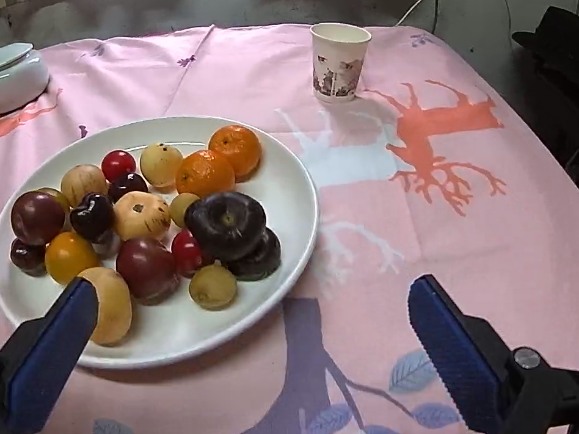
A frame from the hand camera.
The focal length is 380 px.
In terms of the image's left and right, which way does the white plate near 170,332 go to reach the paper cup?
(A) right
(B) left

A

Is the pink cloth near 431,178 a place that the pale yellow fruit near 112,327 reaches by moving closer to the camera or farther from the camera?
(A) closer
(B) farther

B

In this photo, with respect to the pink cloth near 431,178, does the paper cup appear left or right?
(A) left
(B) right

A

